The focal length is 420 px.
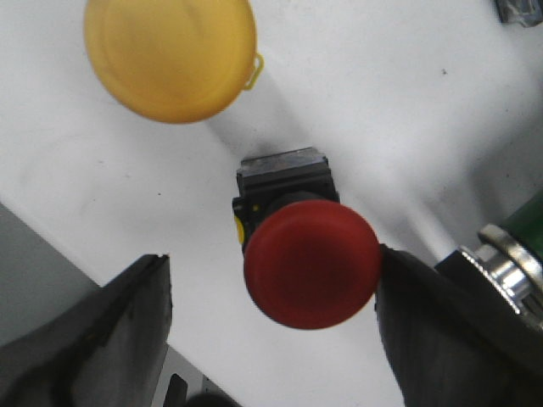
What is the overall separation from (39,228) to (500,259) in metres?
0.18

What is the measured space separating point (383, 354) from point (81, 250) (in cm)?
16.0

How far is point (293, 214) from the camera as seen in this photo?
0.371 ft

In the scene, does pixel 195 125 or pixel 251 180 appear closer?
pixel 251 180

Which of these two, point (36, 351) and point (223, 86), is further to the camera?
point (223, 86)

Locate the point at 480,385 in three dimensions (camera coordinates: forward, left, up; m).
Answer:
(0.074, -0.037, -0.035)

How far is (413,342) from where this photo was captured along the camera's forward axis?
0.10 metres

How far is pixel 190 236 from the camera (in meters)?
0.19

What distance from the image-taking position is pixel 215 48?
0.10 metres

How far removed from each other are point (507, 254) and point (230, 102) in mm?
98

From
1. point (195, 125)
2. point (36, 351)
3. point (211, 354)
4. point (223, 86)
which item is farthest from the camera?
point (211, 354)

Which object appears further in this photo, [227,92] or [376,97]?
[376,97]

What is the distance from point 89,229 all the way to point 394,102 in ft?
0.47

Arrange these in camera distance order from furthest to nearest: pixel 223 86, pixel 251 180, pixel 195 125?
pixel 195 125 → pixel 251 180 → pixel 223 86

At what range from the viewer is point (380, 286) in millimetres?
123

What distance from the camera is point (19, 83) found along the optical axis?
6.37 inches

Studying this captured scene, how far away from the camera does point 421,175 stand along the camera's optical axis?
0.635 ft

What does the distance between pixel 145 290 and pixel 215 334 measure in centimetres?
11.6

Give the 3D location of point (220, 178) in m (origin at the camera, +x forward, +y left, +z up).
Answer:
(0.183, 0.023, 0.004)

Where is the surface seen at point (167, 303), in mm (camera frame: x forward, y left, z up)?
(121, 30, -33)

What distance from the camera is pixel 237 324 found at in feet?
0.68

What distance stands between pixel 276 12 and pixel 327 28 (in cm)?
2.2

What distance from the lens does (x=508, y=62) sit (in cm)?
18.3
